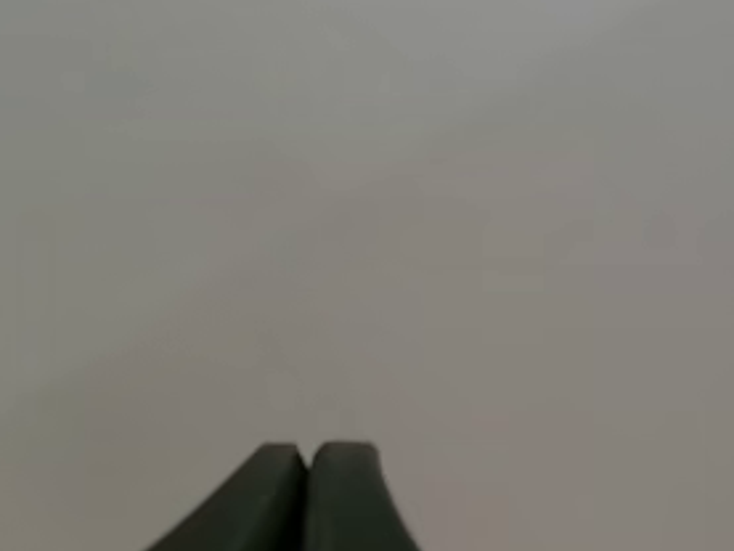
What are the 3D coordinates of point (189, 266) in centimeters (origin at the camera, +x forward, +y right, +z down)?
(42.1, -7.1, -0.4)

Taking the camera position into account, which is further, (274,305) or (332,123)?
(274,305)

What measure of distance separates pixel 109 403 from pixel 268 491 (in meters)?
0.37

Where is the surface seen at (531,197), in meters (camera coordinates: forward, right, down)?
(0.391, 0.063, -0.030)

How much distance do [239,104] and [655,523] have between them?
268mm

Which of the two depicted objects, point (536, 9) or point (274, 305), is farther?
point (274, 305)

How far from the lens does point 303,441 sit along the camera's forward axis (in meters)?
0.46

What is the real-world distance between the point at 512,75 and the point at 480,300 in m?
0.10

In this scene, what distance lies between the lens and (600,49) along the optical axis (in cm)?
35.7

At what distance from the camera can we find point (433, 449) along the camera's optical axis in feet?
1.51

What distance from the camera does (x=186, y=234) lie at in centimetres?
41.4

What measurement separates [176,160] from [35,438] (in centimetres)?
16.0

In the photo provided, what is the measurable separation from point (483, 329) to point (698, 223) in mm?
97

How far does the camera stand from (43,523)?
502 millimetres

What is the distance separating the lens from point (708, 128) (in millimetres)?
368

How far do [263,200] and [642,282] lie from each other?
6.04 inches

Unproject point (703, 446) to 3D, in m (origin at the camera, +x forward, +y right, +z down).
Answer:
(0.446, 0.148, 0.075)

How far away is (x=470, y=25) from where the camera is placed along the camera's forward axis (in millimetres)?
357

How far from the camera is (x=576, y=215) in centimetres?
39.3

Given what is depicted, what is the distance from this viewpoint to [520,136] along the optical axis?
0.38 m

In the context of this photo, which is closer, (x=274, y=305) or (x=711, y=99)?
(x=711, y=99)
